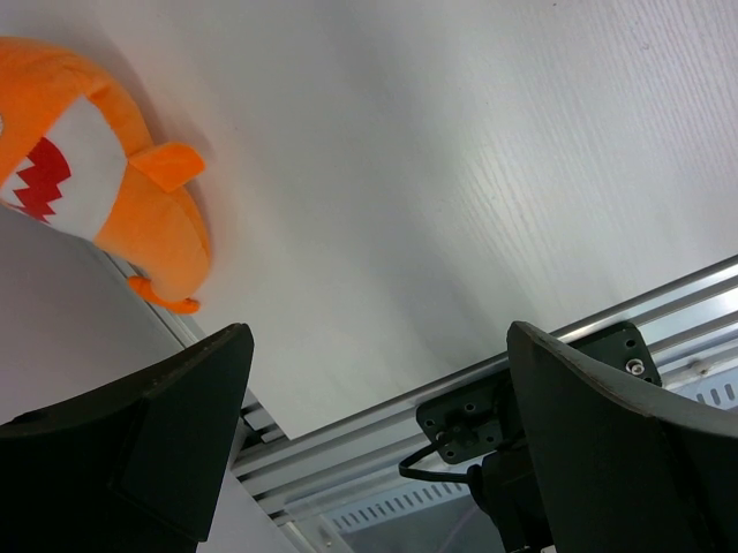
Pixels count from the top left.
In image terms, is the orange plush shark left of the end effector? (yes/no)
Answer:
yes
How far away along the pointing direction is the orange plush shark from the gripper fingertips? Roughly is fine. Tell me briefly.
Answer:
Looks like 0.14 metres.
